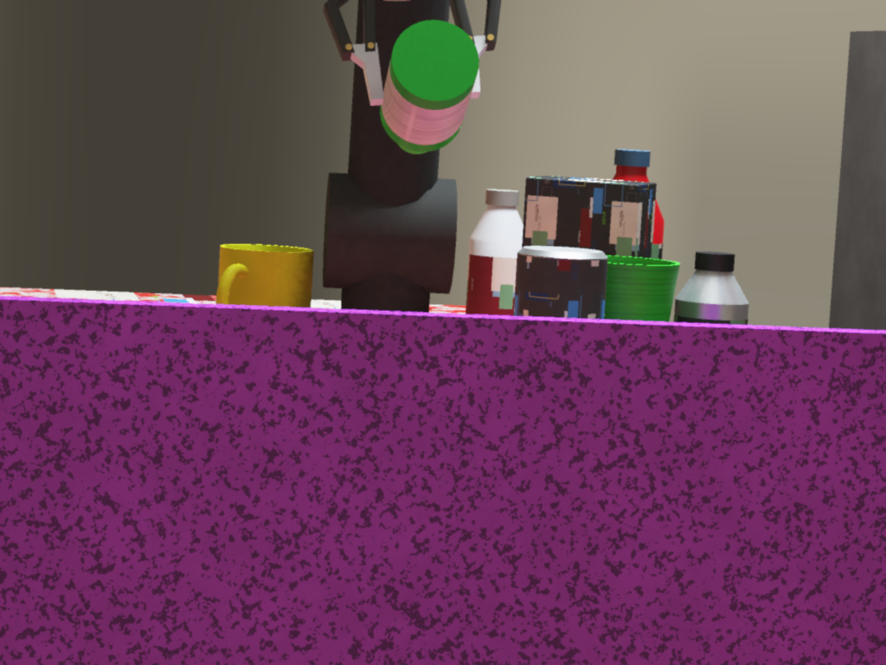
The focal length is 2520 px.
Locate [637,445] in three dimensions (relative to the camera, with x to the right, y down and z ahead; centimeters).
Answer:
(11.2, 6.5, 145.6)

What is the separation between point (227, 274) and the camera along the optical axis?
2.028 m

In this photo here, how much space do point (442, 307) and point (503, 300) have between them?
0.438 meters

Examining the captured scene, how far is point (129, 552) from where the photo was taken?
4.611 feet

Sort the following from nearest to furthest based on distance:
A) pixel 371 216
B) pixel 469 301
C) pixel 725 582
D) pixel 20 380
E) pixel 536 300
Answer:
pixel 20 380
pixel 725 582
pixel 536 300
pixel 371 216
pixel 469 301

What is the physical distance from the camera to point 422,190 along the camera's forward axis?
2026 mm

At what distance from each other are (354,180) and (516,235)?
0.261 m

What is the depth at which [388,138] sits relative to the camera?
2.005 m

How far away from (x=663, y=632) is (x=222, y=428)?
287 millimetres

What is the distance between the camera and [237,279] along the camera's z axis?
2.057 meters

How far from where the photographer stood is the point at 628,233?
2.007 metres

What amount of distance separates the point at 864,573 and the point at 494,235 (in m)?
0.814

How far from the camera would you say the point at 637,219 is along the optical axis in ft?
6.575

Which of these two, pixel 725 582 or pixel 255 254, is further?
pixel 255 254

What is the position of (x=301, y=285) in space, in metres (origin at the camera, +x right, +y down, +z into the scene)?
(-0.116, -0.039, 2.067)

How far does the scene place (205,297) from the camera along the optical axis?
8.677ft
